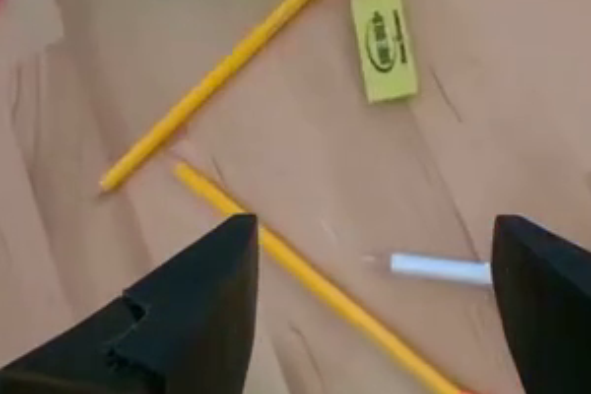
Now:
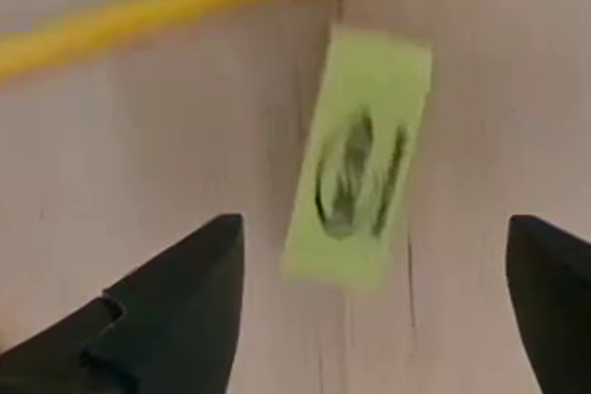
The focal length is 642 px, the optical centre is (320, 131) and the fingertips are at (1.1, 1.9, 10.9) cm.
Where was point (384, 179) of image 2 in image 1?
[396, 35]
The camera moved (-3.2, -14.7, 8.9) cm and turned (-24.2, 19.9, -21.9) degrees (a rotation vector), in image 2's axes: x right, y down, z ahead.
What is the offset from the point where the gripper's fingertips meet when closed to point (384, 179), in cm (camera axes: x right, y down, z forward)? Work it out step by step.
Match in image 1: (396, 35)
Lens distortion: small
With the camera's turn undone = (396, 35) rotated by (24.2, -19.9, 21.9) degrees = (262, -281)
Disparity in y = -281 - 179 = -460 px
Pixels from centre = -281 - 131 = -412 px
Depth = (focal length × move down - pixels from centre × move ahead) / disparity = (642 × (-14.7) - (-412) × 8.9) / (-460) = (-9437.4 - (-3666.8)) / (-460) = -5770.6 / (-460) = 12.5 cm
Right of the camera = (x - centre x) × depth / focal length = (384 - 320) × 12.5 / 642 = 1.2 cm
Down from the camera = (y - centre y) × depth / focal length = (179 - 131) × 12.5 / 642 = 0.9 cm
From the fingertips = (right, down, depth) - fingertips = (1.2, 0.9, 12.5) - (1.1, 1.9, 10.9) = (0.1, -1.0, 1.6) cm
Would closing now pinch that exact spot? no
